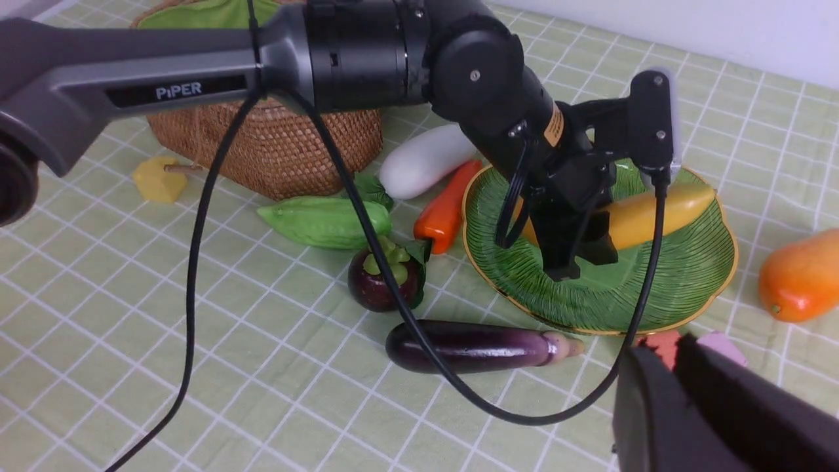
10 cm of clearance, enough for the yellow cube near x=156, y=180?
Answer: Yes
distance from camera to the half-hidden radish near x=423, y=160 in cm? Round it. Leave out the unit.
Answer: 61
